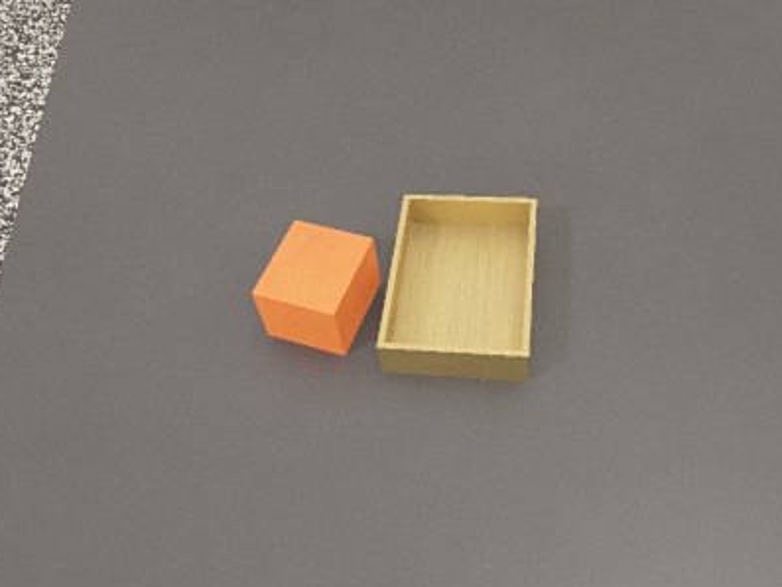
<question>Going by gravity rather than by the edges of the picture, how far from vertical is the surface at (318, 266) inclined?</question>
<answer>roughly 90 degrees</answer>
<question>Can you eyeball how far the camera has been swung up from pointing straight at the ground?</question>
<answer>roughly 37 degrees</answer>
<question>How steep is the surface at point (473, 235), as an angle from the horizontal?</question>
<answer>roughly 2 degrees</answer>
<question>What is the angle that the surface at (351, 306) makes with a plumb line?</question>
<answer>roughly 1 degree</answer>
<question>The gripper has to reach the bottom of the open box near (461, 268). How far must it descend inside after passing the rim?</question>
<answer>roughly 0.7 inches</answer>
